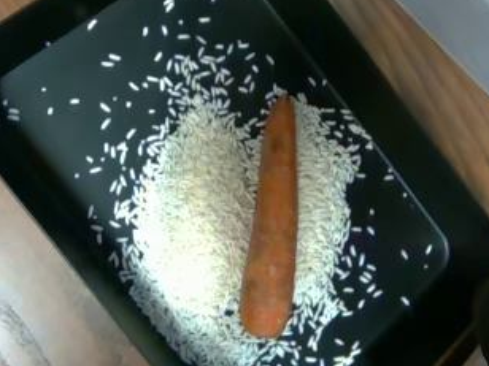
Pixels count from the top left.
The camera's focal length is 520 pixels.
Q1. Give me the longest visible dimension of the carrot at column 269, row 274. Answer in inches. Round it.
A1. 5 inches

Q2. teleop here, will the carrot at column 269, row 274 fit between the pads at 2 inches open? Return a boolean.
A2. true

